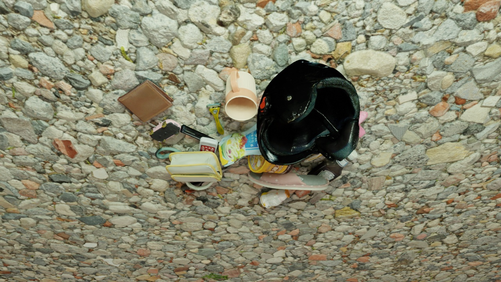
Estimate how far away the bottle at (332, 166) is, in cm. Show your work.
Edge pixels: (307, 174), (357, 153)
Actual size across the view: about 18.5 cm
Apparent size = sqrt((357 - 307)^2 + (174 - 153)^2) = 54 px
Focal length: about 360 px
Distance = focal length * actual size / apparent size = 360 * 18.5 / 54 = 123.3 cm
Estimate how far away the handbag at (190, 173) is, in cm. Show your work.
Edge pixels: (166, 169), (221, 169)
Actual size across the view: about 18.0 cm
Apparent size = 221 - 166 = 55 px
Distance = focal length * actual size / apparent size = 360 * 18.0 / 55 = 117.8 cm
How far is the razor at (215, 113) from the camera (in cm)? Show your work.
Edge pixels: (216, 103), (220, 134)
Actual size across the view: about 9.4 cm
Apparent size = sqrt((220 - 216)^2 + (134 - 103)^2) = 31 px
Distance = focal length * actual size / apparent size = 360 * 9.4 / 31 = 109.2 cm
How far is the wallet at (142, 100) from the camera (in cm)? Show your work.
Edge pixels: (117, 99), (173, 101)
Actual size across the view: about 15.3 cm
Apparent size = sqrt((173 - 117)^2 + (101 - 99)^2) = 56 px
Distance = focal length * actual size / apparent size = 360 * 15.3 / 56 = 98.4 cm
